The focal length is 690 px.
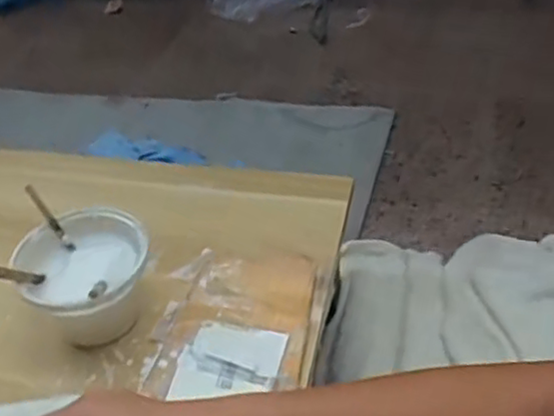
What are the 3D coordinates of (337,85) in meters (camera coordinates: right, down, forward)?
(0.186, -0.375, 2.122)

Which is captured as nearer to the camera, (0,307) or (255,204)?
(0,307)

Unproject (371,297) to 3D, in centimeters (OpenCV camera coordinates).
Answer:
(10.4, 9.8, 76.4)

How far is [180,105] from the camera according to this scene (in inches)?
81.18

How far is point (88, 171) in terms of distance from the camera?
74.9cm

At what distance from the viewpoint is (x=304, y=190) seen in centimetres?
71.5

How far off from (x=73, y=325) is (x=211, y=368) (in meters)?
0.135

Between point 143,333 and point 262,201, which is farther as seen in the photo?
point 262,201

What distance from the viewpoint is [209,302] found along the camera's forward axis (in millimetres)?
596

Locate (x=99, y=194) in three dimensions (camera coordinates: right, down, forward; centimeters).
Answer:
(-19.1, -1.4, 73.0)

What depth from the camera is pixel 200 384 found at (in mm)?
529

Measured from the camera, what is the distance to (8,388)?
1.812ft

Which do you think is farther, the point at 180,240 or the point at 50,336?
the point at 180,240

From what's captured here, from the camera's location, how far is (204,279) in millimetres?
614

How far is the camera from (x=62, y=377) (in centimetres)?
55.2

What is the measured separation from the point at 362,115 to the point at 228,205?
142.4 centimetres

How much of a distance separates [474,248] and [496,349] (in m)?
0.186

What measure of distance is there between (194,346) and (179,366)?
2.1cm

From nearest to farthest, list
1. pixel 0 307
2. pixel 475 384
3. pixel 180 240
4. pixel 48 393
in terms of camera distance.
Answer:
pixel 475 384 < pixel 48 393 < pixel 0 307 < pixel 180 240

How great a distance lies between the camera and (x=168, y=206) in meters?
0.708

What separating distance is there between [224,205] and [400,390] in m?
0.329

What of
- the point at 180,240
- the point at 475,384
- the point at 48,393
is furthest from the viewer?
the point at 180,240

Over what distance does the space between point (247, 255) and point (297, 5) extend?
1.943m
